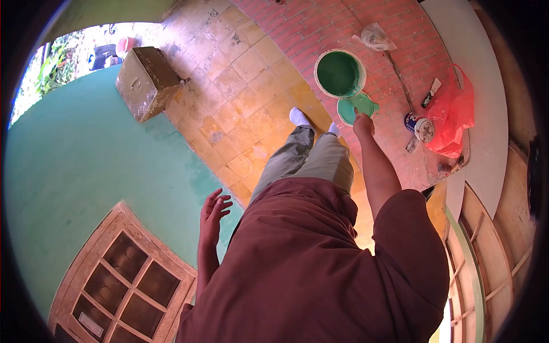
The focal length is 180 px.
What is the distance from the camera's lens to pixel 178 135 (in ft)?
4.702

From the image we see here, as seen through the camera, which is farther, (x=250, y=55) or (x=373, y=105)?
(x=250, y=55)

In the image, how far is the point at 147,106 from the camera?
3.294 ft

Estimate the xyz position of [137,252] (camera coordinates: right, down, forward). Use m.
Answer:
(-0.879, 0.472, 0.817)

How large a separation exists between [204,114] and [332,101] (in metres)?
1.070

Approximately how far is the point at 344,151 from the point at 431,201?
131.6cm

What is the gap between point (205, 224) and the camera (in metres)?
0.398

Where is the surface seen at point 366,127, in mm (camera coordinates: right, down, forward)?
(306, -173, 499)

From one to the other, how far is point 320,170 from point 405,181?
0.692 meters

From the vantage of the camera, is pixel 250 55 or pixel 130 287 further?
pixel 250 55

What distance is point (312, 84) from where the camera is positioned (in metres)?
0.676

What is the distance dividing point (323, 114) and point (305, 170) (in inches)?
28.10

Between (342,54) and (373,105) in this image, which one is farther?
(342,54)

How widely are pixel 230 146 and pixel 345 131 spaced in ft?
3.160

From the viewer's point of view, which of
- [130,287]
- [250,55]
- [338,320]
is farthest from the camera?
[250,55]

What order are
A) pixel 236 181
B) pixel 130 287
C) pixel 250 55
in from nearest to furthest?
pixel 130 287 < pixel 250 55 < pixel 236 181

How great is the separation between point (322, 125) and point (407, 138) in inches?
23.20

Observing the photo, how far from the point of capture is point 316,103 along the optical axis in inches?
41.89

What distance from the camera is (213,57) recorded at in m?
1.010

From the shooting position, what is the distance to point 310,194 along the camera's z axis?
1.428 feet

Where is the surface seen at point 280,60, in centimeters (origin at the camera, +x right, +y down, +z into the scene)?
(5.1, -78.6, 95.7)

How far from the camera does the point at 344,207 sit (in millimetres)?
440

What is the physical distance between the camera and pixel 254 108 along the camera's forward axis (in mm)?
1206
